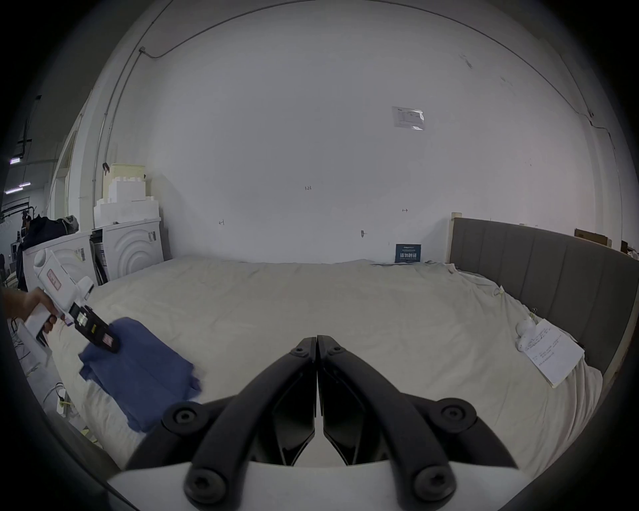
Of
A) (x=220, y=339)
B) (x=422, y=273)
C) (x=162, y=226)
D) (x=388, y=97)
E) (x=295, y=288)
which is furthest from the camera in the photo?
(x=162, y=226)

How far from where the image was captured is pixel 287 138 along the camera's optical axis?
107.1 cm

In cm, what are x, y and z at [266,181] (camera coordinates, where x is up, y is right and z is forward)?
(49.0, -35.2, 115.1)

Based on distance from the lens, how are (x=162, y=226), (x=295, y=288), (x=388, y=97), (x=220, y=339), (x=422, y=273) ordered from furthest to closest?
(x=162, y=226), (x=388, y=97), (x=422, y=273), (x=295, y=288), (x=220, y=339)

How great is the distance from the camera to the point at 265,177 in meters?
1.15

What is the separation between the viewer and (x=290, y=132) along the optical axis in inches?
41.69

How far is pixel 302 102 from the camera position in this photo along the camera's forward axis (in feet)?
3.27

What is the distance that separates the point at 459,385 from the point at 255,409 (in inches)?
16.72

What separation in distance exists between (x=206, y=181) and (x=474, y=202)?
1.97 m

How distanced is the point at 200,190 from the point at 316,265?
106.0cm

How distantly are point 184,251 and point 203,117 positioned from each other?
3.736 feet

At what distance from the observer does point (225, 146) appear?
1115 mm

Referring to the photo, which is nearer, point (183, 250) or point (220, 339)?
point (220, 339)

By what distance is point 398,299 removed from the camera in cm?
62.6

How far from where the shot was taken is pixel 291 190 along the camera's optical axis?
45.29 inches

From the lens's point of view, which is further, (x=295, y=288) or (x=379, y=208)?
(x=379, y=208)

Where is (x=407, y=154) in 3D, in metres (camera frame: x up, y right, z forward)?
(0.649, 0.561, 1.020)

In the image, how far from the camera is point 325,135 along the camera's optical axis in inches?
41.19

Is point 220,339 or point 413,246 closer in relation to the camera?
point 220,339

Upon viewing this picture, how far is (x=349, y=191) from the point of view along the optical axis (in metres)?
1.12

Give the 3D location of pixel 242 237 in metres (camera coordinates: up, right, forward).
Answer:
(0.129, -0.544, 1.254)

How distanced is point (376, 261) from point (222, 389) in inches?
43.26

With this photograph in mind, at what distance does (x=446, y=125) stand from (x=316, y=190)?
3.478 ft
